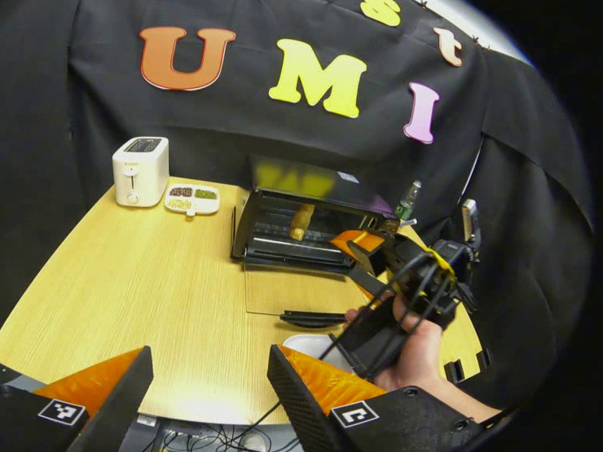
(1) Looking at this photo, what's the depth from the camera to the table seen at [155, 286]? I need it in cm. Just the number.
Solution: 40.0
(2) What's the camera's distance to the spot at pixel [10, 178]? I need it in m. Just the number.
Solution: 0.362
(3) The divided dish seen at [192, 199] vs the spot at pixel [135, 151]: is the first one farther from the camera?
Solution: yes
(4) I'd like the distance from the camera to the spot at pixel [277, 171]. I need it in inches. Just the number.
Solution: 21.6
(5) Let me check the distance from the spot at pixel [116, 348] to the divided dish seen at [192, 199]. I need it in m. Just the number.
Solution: 0.499
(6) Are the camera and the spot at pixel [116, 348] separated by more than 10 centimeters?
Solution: yes
